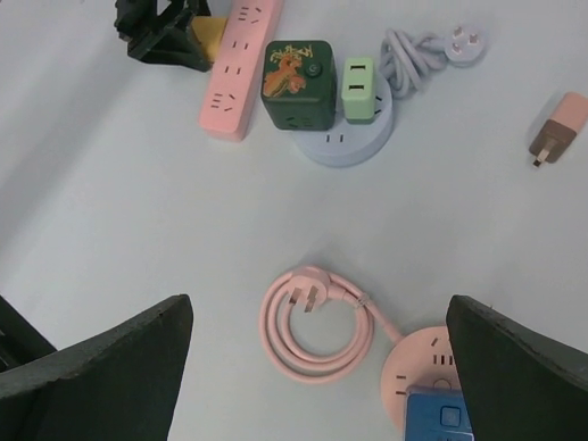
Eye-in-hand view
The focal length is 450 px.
[request] If the pink-brown plug tows the light green adapter behind it, which way is the pair heading in the image, left or right?
[reply] right
[request] Which way, left or right, is the wrong direction to pan the camera to centre the round pink socket @ x=415, y=381?
[reply] left
[request] In a photo editor, should I drag the pink-brown plug left or right to bring it horizontally closer to the dark green cube @ x=297, y=82?
[reply] left
[request] If this photo were flipped left-to-right, would the round pink socket @ x=415, y=381 appear to the left or right of the dark green cube @ x=297, y=82?
[reply] left
